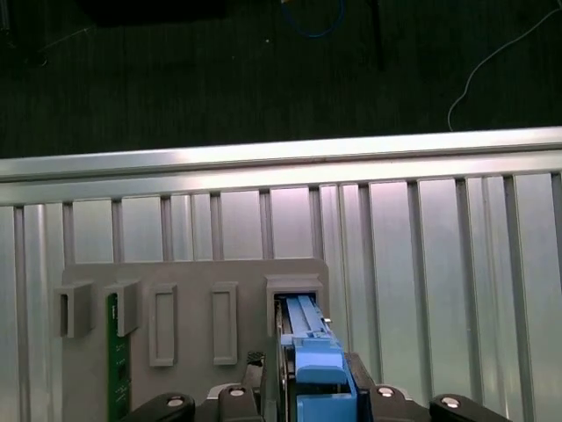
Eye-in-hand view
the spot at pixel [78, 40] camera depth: 1100 millimetres.
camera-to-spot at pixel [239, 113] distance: 1099 millimetres.
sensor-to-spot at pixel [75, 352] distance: 265 millimetres.
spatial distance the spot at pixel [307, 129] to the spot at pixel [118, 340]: 947 millimetres.
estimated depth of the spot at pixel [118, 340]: 250 millimetres.
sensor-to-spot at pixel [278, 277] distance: 260 millimetres.
